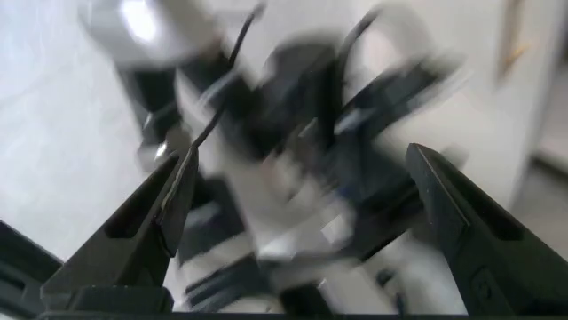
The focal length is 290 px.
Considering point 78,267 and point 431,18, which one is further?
point 431,18

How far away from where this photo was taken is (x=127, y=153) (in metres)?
0.710

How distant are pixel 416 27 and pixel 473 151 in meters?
0.279

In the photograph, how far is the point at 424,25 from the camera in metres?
0.492

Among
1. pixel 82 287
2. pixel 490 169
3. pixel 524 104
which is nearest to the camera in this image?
pixel 82 287

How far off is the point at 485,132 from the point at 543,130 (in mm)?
80

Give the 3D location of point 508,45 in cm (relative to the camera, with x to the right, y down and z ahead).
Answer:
(30.1, -15.0, 38.6)

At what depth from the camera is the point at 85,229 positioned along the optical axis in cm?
76.1

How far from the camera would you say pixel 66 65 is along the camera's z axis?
0.560 metres

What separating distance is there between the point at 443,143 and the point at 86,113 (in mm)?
800

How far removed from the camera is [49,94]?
1.884 feet

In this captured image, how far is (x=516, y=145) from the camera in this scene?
0.489 m

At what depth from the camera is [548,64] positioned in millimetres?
368

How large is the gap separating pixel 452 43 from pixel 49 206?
0.906m

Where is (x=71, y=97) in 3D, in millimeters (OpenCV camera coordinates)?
(-439, -125, 595)

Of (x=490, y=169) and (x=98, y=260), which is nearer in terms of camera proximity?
(x=98, y=260)

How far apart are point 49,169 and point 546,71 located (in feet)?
3.034

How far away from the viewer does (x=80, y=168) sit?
0.677 m

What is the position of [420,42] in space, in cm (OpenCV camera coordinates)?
(24.9, -21.1, 52.7)

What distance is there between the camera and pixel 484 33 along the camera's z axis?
0.404 metres

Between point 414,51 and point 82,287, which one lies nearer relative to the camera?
point 82,287

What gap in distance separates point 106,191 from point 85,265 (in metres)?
0.786

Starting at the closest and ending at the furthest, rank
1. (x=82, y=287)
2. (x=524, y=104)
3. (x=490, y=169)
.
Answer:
1. (x=82, y=287)
2. (x=524, y=104)
3. (x=490, y=169)
